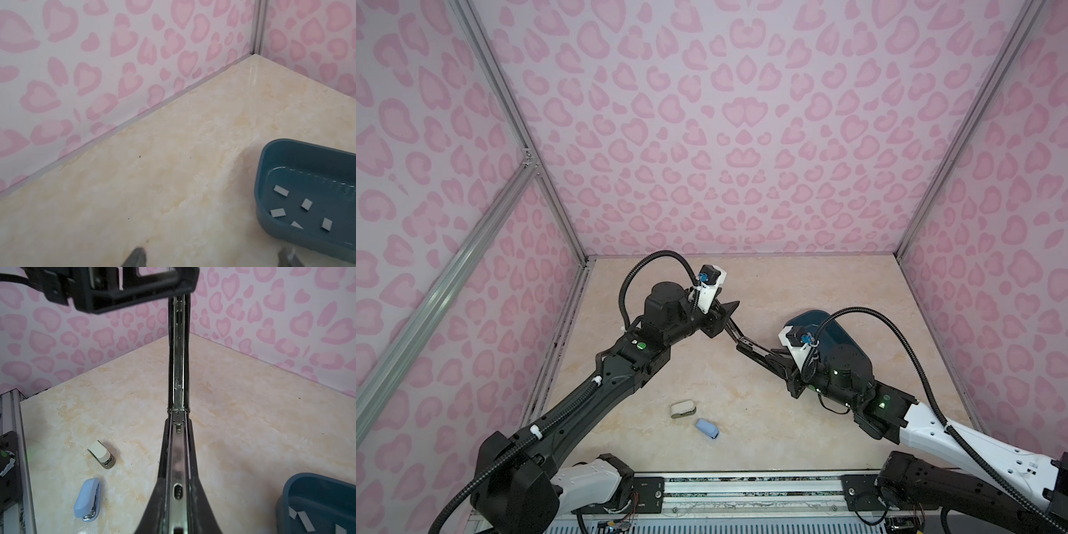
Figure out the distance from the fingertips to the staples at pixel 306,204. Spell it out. thirty-eight centimetres
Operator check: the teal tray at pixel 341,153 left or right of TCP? right
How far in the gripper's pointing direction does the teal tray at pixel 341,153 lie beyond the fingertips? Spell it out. twenty-nine centimetres
